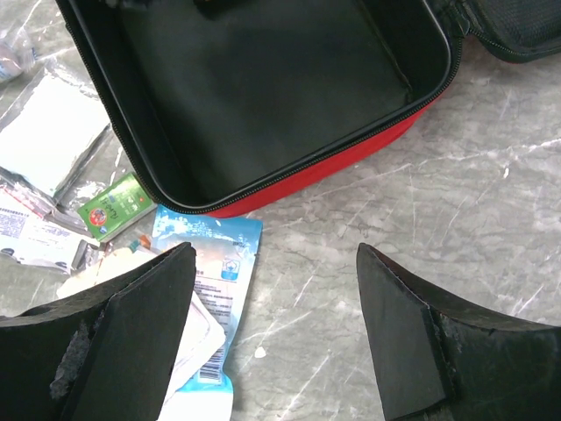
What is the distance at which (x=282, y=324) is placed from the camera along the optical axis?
296 mm

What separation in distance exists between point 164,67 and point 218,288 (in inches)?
8.03

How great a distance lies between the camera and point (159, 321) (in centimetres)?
10.9

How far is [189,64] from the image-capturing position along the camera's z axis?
1.018 ft

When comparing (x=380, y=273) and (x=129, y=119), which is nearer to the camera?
(x=380, y=273)

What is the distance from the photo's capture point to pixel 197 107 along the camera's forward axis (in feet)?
1.007

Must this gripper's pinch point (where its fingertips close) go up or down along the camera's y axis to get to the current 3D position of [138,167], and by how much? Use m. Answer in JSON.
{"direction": "up", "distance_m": 0.046}

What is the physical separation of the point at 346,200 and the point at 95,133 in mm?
234

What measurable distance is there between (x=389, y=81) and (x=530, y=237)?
18.1 centimetres

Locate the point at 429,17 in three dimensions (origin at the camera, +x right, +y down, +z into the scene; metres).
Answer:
(0.096, -0.128, 0.230)

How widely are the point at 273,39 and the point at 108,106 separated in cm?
15.9

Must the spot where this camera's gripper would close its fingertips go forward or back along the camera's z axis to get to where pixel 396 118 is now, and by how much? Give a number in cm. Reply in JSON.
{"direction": "forward", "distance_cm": 6.9}

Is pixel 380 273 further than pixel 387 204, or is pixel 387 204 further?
pixel 387 204

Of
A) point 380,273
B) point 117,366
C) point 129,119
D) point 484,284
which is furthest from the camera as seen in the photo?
point 484,284

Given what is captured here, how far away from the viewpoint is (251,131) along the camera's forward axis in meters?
0.303

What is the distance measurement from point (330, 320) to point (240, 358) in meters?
0.084

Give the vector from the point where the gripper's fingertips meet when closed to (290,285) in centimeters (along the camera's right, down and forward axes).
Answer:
(0.8, 4.8, 14.9)

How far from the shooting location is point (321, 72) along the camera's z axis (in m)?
0.303

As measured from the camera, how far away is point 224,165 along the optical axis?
0.989 feet

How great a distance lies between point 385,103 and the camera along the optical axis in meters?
0.298

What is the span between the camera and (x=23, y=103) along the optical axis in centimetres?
31.6

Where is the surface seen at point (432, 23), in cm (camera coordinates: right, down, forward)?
(9.7, -12.5, 22.9)

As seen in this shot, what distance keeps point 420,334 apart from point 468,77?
0.982 feet

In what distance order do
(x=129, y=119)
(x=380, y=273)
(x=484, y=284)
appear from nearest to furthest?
(x=380, y=273) < (x=129, y=119) < (x=484, y=284)

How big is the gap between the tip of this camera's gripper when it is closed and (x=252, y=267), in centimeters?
15.1

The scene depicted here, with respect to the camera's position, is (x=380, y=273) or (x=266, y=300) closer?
(x=380, y=273)

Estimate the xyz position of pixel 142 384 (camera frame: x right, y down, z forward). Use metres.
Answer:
(-0.041, 0.050, 0.096)
